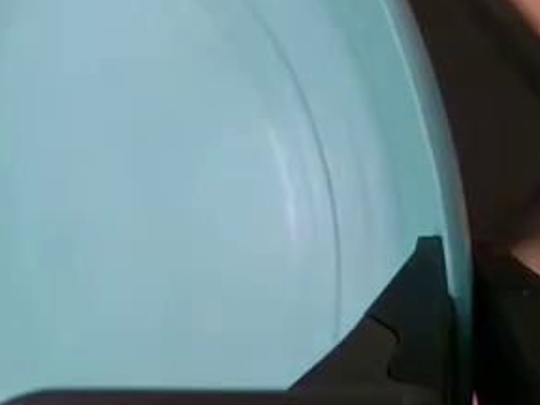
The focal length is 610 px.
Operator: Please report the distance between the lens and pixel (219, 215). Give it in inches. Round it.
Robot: About 6in.
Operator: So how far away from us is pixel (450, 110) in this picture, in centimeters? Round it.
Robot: Somewhere near 30cm.
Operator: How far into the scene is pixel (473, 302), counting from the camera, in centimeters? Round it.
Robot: Approximately 8cm.
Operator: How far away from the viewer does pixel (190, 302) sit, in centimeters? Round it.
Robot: Roughly 16cm from the viewpoint.
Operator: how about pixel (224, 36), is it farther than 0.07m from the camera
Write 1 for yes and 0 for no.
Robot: 1
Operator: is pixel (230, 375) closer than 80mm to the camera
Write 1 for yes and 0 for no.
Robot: 0
